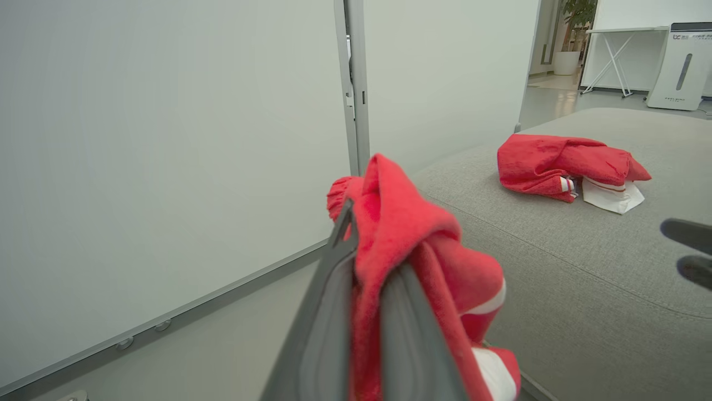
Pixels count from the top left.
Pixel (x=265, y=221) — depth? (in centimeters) Approximately 71.8 cm.
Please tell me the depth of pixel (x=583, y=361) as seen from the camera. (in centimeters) It's roughly 33.9 cm from the lens.
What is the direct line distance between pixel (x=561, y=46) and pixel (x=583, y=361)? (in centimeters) The distance is about 512.5 cm.
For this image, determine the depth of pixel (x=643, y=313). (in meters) Close to 0.296 m.
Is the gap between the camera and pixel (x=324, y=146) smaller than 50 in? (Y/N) Y
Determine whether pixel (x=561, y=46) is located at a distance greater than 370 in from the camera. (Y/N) N
